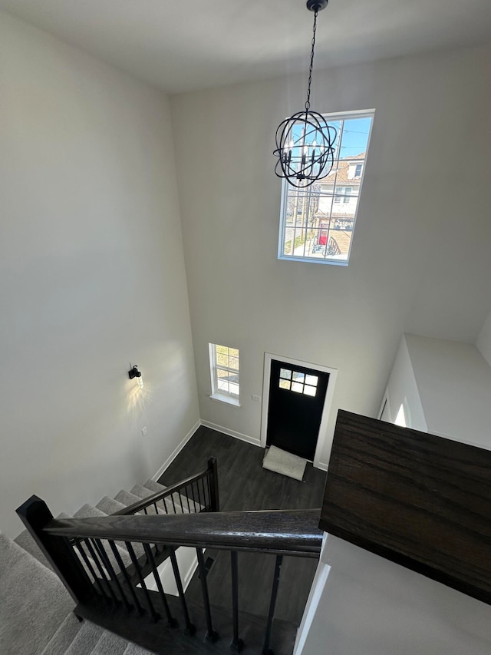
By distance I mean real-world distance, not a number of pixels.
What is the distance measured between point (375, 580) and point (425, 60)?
11.8ft

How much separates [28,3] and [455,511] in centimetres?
329

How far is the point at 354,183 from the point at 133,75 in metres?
2.53

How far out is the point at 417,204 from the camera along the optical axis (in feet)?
9.57

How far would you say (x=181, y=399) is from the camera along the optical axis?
16.3ft

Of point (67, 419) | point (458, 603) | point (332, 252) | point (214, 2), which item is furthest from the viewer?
point (332, 252)

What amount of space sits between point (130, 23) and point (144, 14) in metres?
0.17

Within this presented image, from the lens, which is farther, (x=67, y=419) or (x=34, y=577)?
(x=67, y=419)

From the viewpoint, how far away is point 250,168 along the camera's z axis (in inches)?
137

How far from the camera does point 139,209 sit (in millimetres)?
3414

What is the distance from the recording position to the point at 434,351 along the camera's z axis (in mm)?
3096

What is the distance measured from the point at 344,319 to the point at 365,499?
3400 mm

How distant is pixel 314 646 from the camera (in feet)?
1.67

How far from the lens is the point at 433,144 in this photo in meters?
2.69

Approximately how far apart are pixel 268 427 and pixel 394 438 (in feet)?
15.4

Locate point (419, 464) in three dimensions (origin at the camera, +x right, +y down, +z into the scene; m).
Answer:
(0.32, 0.25, 0.54)

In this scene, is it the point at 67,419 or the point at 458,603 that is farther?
the point at 67,419

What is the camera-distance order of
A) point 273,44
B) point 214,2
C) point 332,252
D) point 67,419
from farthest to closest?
point 332,252 > point 67,419 > point 273,44 > point 214,2

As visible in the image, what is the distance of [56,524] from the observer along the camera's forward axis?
1.34 metres

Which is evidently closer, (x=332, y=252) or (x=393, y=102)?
(x=393, y=102)

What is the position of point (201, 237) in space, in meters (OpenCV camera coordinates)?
(-0.62, -1.26, 4.12)

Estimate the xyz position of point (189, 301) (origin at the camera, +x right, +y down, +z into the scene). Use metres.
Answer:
(-0.90, -0.42, 4.68)

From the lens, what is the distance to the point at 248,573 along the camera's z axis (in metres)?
3.51
